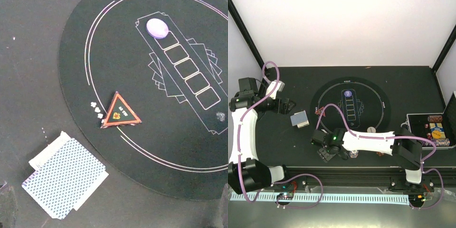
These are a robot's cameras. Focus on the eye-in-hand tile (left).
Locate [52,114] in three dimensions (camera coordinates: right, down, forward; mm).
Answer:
(-95, 1, 351)

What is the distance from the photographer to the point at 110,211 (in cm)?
31.9

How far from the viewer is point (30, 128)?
33.5 centimetres

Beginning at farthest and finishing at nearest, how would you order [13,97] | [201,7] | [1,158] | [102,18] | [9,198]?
[201,7]
[102,18]
[13,97]
[1,158]
[9,198]

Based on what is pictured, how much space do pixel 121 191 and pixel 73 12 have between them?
332 millimetres

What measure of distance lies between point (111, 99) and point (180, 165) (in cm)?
15.8

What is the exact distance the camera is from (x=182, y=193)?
13.80 inches

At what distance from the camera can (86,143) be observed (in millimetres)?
348

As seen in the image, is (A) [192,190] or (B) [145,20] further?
(B) [145,20]

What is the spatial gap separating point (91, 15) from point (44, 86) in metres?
0.173

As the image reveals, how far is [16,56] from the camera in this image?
14.58 inches

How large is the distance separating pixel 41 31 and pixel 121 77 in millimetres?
161

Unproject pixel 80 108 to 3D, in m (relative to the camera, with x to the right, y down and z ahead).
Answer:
(-0.054, -0.009, 0.363)

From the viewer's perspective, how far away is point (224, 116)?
42.0 centimetres

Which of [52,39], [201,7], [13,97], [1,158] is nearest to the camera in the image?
[1,158]

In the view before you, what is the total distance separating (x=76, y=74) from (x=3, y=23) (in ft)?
0.500

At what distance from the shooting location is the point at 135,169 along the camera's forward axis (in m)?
0.347

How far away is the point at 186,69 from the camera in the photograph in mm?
439

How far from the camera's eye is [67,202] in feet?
0.921

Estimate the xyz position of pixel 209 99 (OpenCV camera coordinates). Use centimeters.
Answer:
(18.3, -2.8, 42.7)

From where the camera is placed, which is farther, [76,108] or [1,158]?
[76,108]

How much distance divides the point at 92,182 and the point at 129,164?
7.6 cm

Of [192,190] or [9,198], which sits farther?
[192,190]
